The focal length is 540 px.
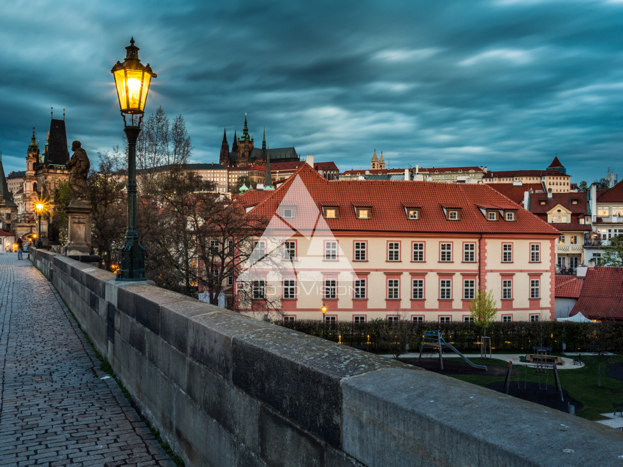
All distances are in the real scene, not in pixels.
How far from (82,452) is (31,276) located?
2133 cm

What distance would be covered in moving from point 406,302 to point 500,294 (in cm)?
804

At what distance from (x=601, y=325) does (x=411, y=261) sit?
44.5 ft

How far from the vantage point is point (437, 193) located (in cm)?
4727

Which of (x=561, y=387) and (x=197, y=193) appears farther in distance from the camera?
(x=197, y=193)

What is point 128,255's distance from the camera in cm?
817

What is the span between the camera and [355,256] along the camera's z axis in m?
41.9

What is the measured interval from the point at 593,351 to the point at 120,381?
38.9 m

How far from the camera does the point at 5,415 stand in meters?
5.56

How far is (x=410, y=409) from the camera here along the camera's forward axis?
5.99ft

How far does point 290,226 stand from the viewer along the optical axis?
4107cm

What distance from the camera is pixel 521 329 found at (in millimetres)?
38287

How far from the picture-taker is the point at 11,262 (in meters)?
35.9

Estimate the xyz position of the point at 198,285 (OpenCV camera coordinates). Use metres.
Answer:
(-7.19, 3.29, 34.26)

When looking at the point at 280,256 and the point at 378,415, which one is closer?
the point at 378,415

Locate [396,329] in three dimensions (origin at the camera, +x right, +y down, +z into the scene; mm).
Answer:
(5560, 6279, 35427)

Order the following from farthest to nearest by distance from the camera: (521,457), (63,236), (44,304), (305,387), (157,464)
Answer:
(63,236) > (44,304) > (157,464) > (305,387) > (521,457)

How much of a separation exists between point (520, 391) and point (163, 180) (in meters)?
24.6

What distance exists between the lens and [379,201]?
148 ft

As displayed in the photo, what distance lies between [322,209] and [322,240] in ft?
9.56

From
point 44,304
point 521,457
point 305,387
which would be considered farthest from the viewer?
point 44,304

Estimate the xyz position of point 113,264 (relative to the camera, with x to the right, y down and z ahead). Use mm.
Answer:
(-11484, 1773, 31042)

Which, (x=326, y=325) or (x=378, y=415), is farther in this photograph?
(x=326, y=325)
